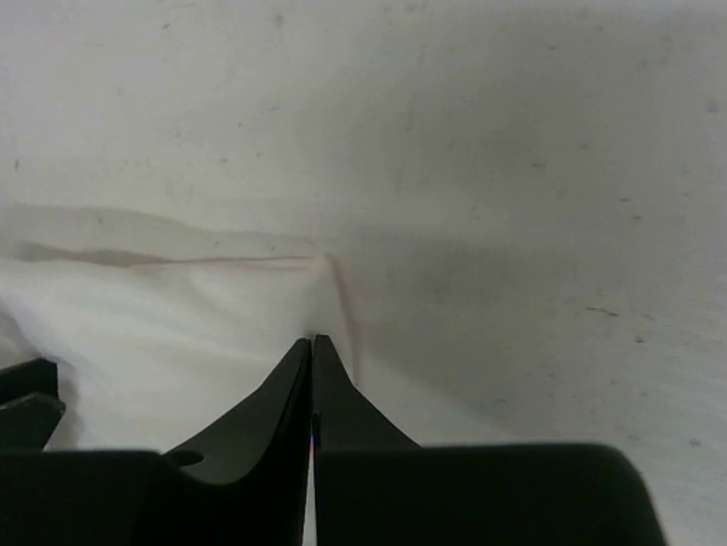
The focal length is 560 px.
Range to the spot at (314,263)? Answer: 6.1 inches
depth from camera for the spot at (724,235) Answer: 4.1 inches
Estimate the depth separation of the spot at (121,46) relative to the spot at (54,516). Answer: 5.4 inches
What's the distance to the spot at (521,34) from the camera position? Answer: 4.4 inches
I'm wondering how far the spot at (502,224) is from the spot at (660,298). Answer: 1.4 inches
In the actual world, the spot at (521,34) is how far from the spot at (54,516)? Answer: 4.4 inches
